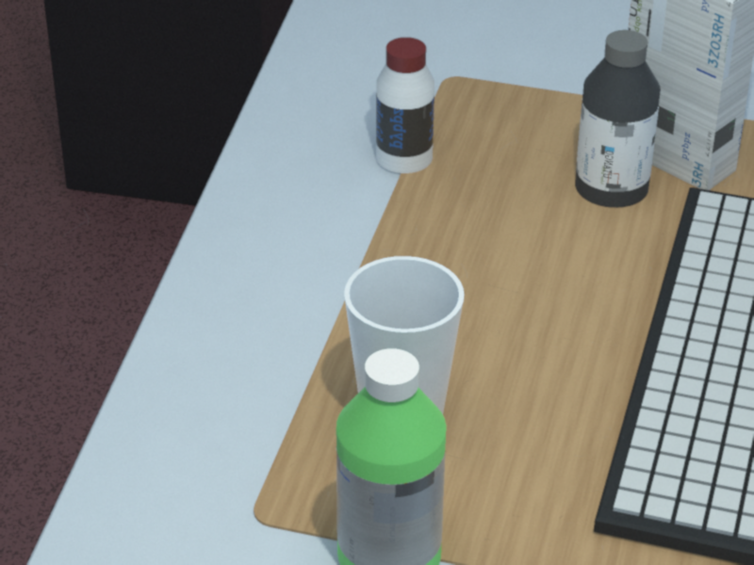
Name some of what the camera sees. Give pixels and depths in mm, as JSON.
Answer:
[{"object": "cup", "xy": [406, 306], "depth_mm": 1216}]

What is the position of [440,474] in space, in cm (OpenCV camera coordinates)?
(3.6, 11.0, 108.7)

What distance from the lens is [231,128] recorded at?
2.496m

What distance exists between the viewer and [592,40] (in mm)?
1606

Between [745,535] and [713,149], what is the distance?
371 mm

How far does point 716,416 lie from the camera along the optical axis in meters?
1.218

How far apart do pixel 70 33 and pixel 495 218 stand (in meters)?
1.185

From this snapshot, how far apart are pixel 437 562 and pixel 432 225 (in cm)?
33.8

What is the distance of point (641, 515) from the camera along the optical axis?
1.154 meters

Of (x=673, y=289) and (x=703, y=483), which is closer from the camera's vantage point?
(x=703, y=483)

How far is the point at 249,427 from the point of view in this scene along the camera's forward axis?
48.67 inches

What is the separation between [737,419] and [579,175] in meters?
0.279

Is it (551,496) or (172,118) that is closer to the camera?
(551,496)

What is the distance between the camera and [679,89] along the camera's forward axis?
1405 millimetres

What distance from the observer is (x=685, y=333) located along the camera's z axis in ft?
4.203

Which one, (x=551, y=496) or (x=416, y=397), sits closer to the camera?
(x=416, y=397)

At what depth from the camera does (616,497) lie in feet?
3.809

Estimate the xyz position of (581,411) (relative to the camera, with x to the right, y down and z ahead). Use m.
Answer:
(0.135, 0.085, 1.246)
